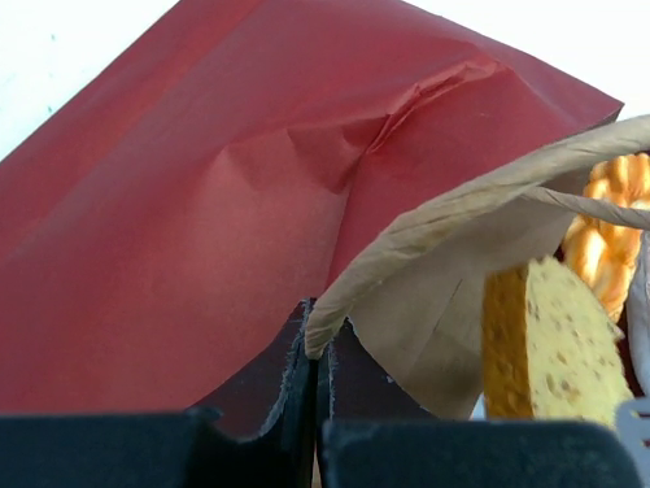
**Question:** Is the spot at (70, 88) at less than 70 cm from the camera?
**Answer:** yep

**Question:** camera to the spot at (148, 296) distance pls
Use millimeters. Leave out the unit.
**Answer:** 308

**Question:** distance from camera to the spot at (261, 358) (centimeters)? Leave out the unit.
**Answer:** 10.0

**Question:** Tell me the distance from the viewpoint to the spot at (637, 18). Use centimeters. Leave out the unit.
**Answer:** 52.0

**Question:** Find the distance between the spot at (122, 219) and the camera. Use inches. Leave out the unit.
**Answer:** 12.9

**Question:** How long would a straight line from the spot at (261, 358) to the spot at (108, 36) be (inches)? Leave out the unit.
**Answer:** 15.6

